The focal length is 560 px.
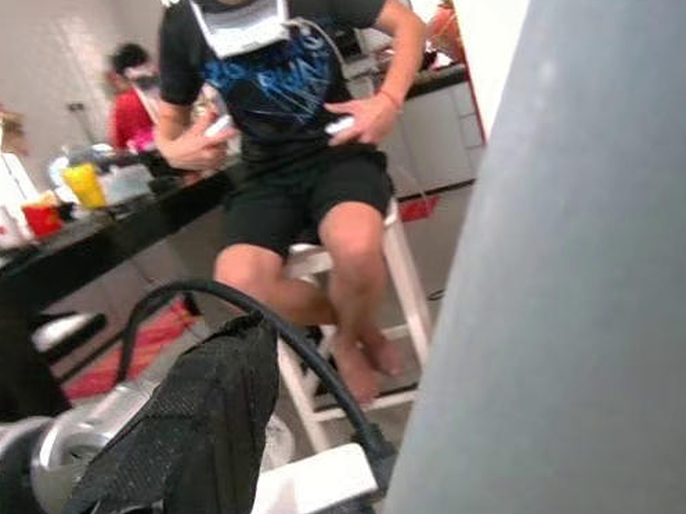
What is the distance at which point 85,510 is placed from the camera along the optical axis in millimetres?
65

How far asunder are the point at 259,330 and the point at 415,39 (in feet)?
3.990

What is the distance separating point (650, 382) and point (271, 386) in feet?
0.229

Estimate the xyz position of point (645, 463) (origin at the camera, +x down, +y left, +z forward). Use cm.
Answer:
(1.7, -2.5, 4.4)

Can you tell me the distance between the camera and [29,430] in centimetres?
29.0

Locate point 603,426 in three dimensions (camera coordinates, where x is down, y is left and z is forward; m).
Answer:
(0.014, -0.021, 0.044)

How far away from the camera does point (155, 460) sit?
0.068 meters

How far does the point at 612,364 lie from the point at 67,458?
0.907 ft

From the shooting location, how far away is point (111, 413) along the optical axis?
0.836 feet

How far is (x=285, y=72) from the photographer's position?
1.210m

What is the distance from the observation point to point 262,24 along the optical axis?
1156 millimetres

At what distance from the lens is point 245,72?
1216mm

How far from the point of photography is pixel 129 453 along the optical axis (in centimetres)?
7.0

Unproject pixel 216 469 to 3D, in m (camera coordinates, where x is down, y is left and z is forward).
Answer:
(0.029, 0.017, 0.075)

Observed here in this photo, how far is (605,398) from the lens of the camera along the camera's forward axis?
43 mm
